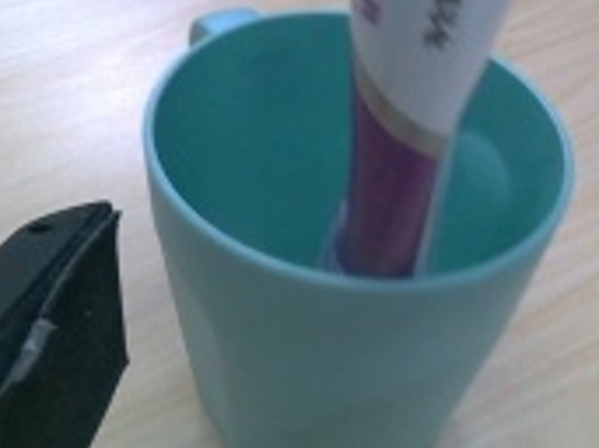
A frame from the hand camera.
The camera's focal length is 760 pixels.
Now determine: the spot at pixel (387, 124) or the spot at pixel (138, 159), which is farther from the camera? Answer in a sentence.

I'd go with the spot at pixel (138, 159).

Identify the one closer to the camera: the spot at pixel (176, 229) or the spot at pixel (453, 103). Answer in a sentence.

The spot at pixel (453, 103) is closest.

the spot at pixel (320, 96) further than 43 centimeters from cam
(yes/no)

No

